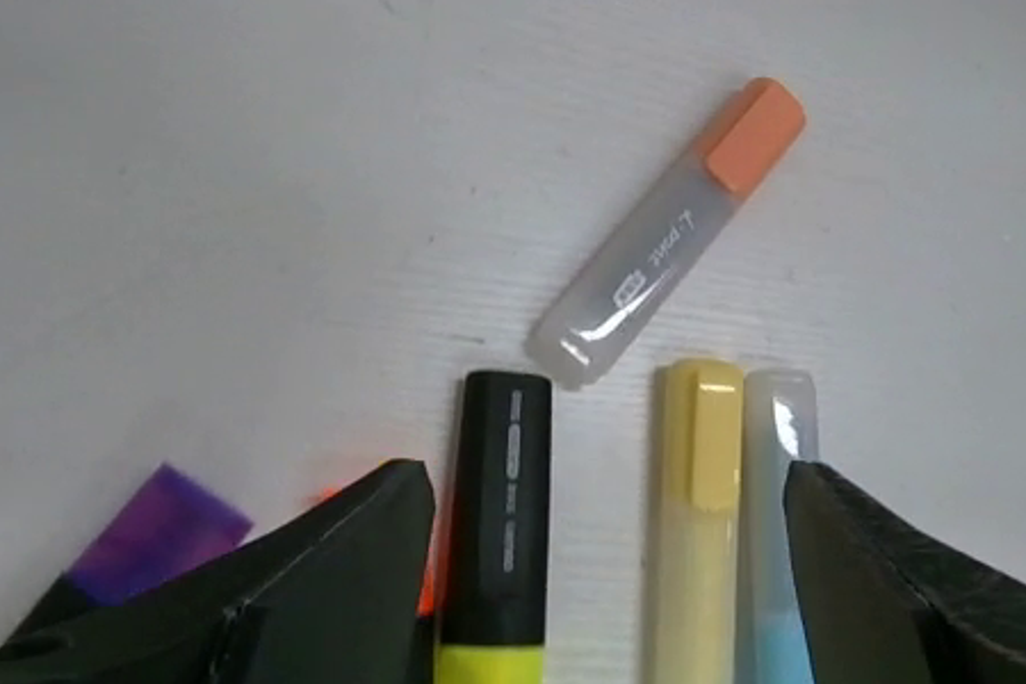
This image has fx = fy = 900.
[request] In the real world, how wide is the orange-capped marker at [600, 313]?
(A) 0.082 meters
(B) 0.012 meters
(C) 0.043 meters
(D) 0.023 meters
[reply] D
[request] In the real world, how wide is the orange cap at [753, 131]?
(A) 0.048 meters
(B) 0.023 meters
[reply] B
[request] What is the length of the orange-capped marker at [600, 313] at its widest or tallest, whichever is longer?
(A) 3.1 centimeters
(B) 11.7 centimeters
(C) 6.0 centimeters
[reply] B
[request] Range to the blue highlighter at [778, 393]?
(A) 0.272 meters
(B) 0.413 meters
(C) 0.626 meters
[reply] A
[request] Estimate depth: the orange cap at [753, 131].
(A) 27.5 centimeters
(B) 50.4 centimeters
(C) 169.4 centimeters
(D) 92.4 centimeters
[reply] A
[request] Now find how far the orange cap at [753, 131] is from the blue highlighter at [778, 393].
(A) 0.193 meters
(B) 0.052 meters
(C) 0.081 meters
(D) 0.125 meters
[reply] C
